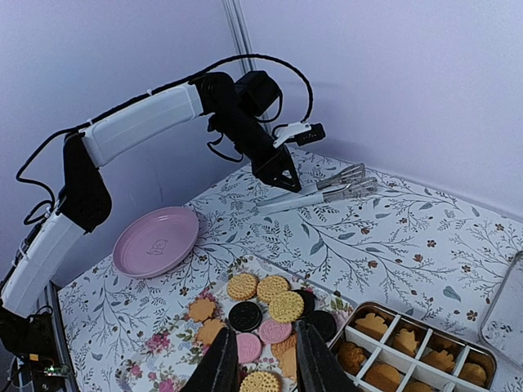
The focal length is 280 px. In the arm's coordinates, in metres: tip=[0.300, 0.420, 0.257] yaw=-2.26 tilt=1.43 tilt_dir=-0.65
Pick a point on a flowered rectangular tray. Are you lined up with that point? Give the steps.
Flowered rectangular tray: at (162, 367)
Going straight down, the gripper lands: below the picture
Gap right in the picture ≈ -0.204 m
Gap up in the picture ≈ 0.086 m
Picture right, in the arm's axes = (cos(yaw), sin(yaw)) = (cos(-2.26), sin(-2.26)) = (-0.636, -0.772)
Picture up, in the arm's axes = (-sin(yaw), cos(yaw)) = (0.772, -0.636)
Move = gap right × picture right + gap up × picture up = -0.204 × (-0.636, -0.772) + 0.086 × (0.772, -0.636) = (0.196, 0.103) m
New position = tip + move = (0.300, 0.420) + (0.196, 0.103) = (0.496, 0.523) m
Distance to move = √(0.196² + 0.103²) = 0.221 m
Lined up (within 0.02 m)? 0.221 ≥ 0.02, so no
